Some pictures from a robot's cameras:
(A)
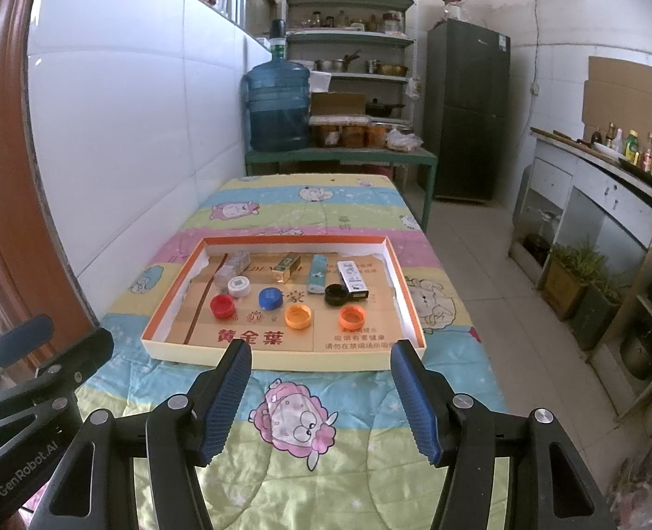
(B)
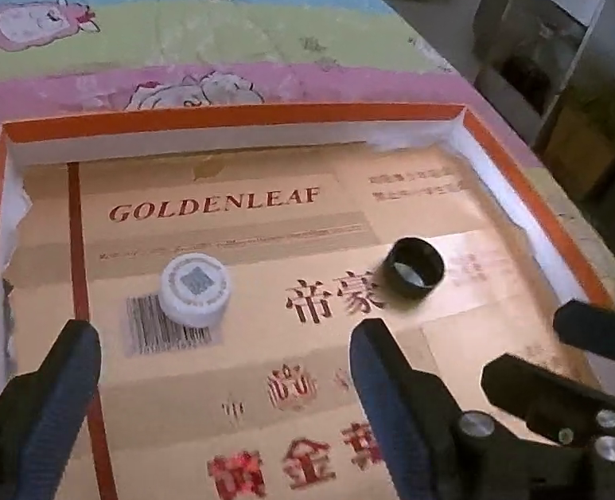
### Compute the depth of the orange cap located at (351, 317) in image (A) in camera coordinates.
336 mm

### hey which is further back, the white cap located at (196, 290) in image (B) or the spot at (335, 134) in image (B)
the spot at (335, 134) in image (B)

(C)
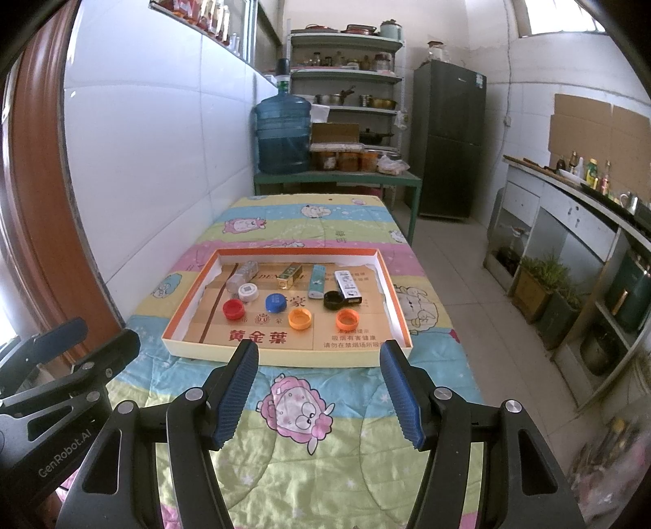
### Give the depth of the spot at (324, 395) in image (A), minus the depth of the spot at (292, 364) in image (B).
49 mm

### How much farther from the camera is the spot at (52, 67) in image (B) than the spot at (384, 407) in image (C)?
68 mm

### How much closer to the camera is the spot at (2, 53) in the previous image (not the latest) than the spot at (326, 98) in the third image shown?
1455 mm

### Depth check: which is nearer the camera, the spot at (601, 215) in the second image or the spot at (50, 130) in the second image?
the spot at (50, 130) in the second image

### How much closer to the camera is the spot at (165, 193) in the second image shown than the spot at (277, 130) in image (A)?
857 mm

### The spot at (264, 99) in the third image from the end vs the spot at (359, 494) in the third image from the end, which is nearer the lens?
the spot at (359, 494) in the third image from the end

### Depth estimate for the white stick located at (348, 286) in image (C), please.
378 mm

